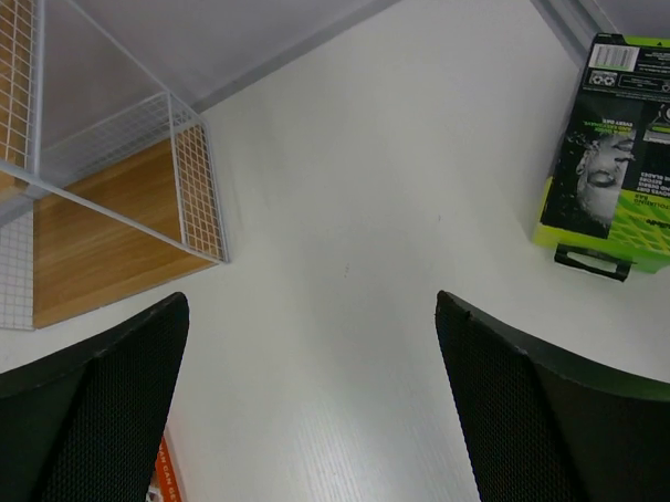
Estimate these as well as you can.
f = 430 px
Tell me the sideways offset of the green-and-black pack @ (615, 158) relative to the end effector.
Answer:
Measured left/right from the fingertips, the green-and-black pack @ (615, 158) sits 242 millimeters to the right.
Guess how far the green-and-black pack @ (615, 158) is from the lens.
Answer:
The green-and-black pack @ (615, 158) is at a depth of 339 millimeters.
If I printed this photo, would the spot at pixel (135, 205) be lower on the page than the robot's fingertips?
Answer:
No.
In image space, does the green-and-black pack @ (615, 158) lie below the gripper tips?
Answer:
No.
